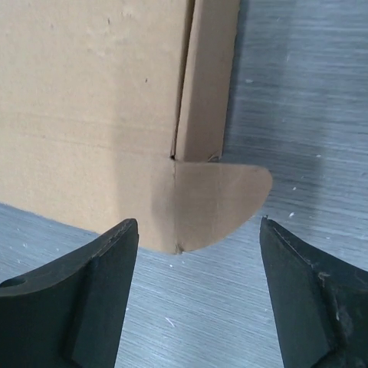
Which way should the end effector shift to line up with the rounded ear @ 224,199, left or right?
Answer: Right
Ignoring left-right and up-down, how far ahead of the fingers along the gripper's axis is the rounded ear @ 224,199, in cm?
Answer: About 1.6 cm
